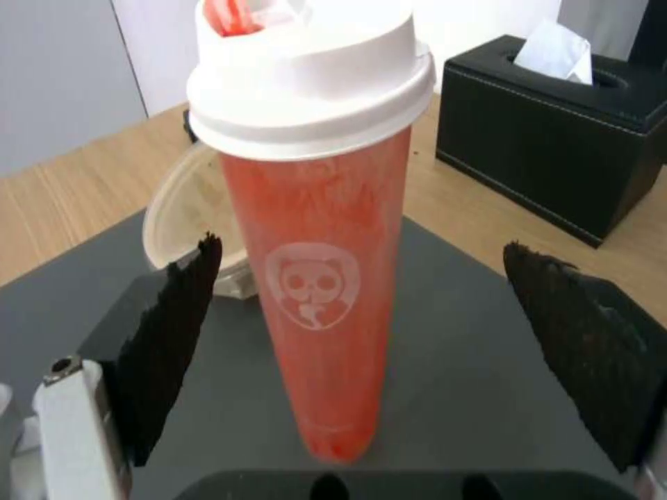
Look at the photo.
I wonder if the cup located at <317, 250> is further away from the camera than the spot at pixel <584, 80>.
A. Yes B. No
B
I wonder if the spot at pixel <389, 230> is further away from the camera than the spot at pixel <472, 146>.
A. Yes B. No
B
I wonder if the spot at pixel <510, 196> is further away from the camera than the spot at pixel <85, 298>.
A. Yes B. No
A
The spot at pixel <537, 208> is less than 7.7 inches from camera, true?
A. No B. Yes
A
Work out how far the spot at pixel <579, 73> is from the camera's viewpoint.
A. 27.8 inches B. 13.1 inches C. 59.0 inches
B
